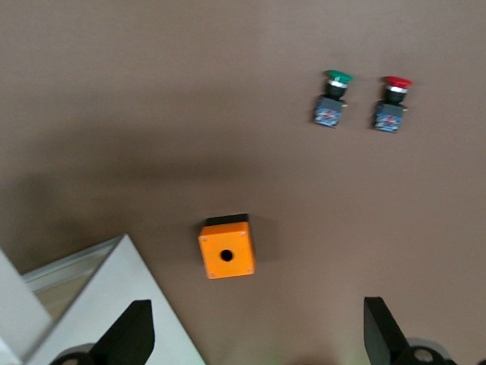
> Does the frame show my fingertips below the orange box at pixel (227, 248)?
yes
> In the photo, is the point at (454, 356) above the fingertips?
no
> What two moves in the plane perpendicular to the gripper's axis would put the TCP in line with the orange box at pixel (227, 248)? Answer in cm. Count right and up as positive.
-7.1, -10.1
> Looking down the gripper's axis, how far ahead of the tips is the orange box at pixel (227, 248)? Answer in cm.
38.3
